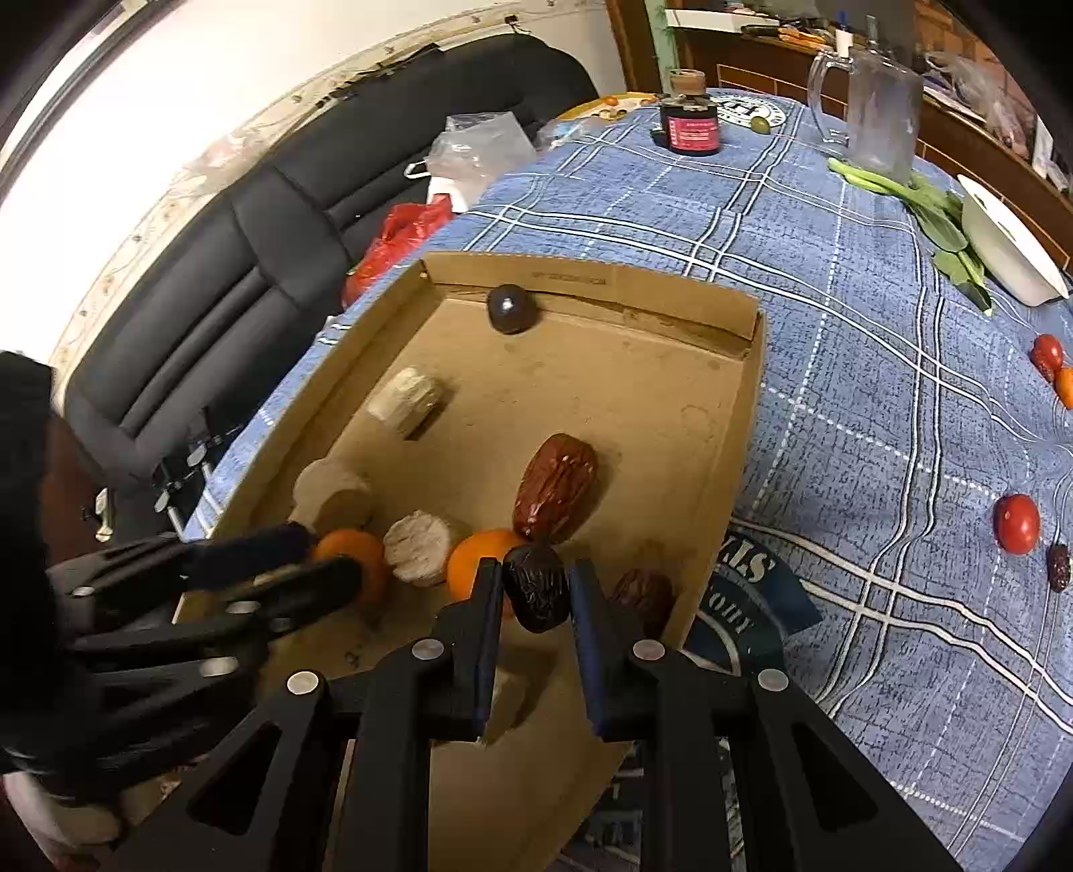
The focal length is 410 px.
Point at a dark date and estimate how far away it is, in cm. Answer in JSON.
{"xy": [537, 587], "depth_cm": 11.1}
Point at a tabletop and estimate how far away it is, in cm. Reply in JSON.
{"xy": [839, 403], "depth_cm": 16.0}
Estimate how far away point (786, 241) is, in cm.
20.9
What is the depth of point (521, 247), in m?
0.27
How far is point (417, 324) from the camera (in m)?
0.25
